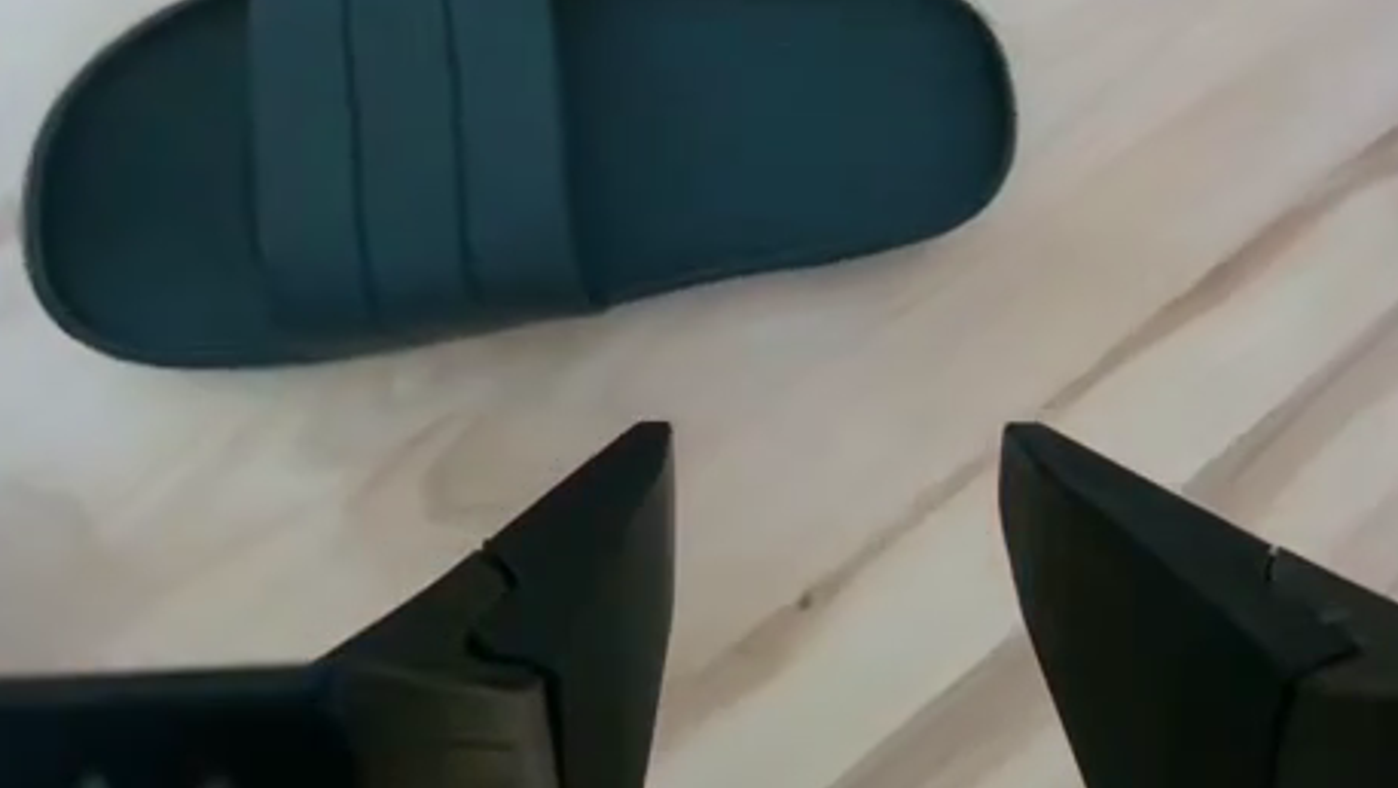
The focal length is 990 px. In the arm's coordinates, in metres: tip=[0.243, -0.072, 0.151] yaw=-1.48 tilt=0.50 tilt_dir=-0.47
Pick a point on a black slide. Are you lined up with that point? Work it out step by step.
Black slide: pixel (514, 135)
Where the gripper would land: (622, 398)
Gap right in the picture ≈ -0.031 m
Gap up in the picture ≈ 0.056 m
Picture right, in the arm's axes = (cos(yaw), sin(yaw)) = (cos(-1.48), sin(-1.48)) = (0.091, -0.996)
Picture up, in the arm's axes = (-sin(yaw), cos(yaw)) = (0.996, 0.091)
Move = gap right · picture right + gap up · picture up = -0.031 · (0.091, -0.996) + 0.056 · (0.996, 0.091) = (0.053, 0.036) m
Target = tip + move = (0.243, -0.072) + (0.053, 0.036) = (0.296, -0.036) m
Length of the move = √(0.053² + 0.036²) = 0.064 m
Lined up (within 0.02 m)? 0.064 ≥ 0.02, so no
